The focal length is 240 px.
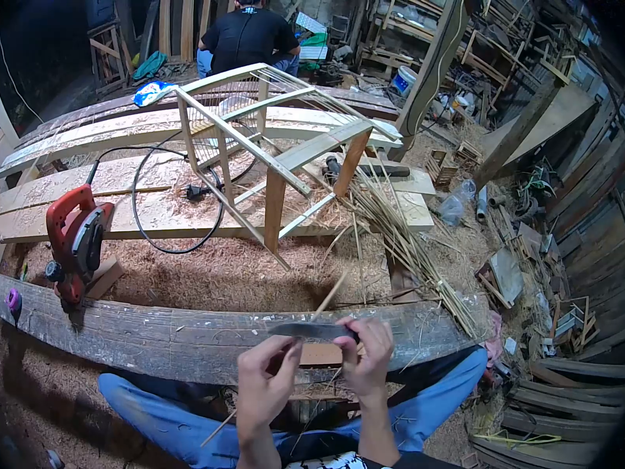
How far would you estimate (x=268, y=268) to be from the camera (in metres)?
0.886

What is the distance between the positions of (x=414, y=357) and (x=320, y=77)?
228.4 centimetres

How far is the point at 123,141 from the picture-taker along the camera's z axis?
1.804ft

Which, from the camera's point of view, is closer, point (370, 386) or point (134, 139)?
point (370, 386)

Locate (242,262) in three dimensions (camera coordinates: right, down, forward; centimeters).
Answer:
(-25.9, 10.3, 86.7)

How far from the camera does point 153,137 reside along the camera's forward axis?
1.920 feet

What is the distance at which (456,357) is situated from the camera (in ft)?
1.511

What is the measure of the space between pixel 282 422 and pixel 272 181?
22.81 inches

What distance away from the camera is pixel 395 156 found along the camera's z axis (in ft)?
4.045

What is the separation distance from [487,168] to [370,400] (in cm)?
181.3

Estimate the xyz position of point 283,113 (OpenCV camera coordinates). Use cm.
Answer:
(-9.2, -39.9, 71.6)

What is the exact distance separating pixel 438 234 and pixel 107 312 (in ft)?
5.179

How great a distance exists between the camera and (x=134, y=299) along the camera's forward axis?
0.658 meters

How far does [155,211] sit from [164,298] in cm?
39.4

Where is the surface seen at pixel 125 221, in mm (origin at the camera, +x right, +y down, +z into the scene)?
(-430, -31, 432)

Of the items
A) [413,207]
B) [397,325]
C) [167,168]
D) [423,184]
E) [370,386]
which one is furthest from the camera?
[423,184]

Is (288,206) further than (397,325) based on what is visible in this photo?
Yes

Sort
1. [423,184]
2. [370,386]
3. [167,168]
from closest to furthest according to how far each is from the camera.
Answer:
[370,386], [167,168], [423,184]

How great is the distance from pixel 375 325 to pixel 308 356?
4.98 inches

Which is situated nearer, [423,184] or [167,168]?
[167,168]

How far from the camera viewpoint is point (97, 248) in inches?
13.59

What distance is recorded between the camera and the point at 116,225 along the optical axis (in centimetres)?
42.1

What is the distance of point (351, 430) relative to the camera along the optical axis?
1.293ft
